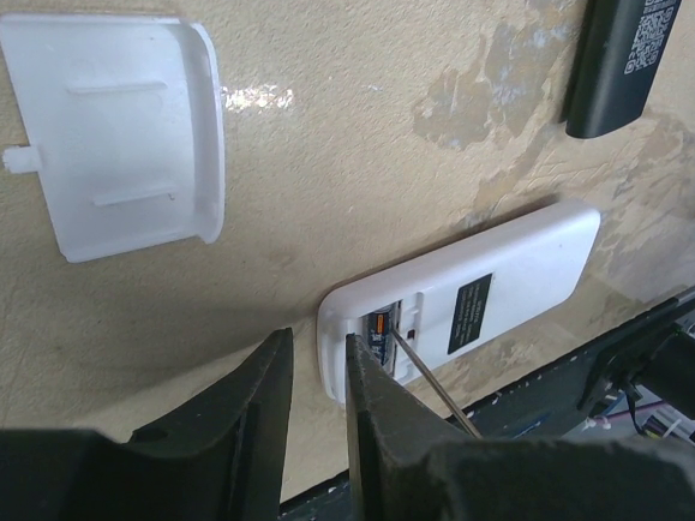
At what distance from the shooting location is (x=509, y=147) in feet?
0.56

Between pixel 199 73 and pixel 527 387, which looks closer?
pixel 199 73

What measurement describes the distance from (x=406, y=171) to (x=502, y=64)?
0.04 metres

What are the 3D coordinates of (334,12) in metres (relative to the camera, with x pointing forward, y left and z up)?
(0.108, 0.003, 0.057)

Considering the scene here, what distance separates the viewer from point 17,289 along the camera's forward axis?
0.10m

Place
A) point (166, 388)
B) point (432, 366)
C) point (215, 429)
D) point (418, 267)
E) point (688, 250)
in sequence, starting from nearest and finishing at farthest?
point (215, 429) → point (166, 388) → point (418, 267) → point (432, 366) → point (688, 250)

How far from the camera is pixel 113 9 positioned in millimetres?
84

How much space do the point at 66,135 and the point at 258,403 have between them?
2.50 inches

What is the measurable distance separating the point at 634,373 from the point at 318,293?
39.6cm

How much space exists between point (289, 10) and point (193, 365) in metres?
0.10

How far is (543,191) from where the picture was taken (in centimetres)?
20.3

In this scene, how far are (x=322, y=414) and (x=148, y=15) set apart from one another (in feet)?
0.52

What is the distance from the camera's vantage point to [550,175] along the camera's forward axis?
0.654 feet

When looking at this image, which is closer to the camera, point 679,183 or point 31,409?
point 31,409

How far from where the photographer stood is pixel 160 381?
0.449 feet

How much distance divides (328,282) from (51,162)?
0.09 m

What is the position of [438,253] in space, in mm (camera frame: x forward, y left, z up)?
(171, -33, 2)

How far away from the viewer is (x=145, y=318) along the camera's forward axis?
12.3 centimetres

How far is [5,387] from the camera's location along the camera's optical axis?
110 mm

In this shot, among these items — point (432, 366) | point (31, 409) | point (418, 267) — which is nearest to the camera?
point (31, 409)

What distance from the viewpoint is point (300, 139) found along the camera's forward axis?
0.397 feet

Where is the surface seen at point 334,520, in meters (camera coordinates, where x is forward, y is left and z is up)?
(0.255, 0.007, -0.143)
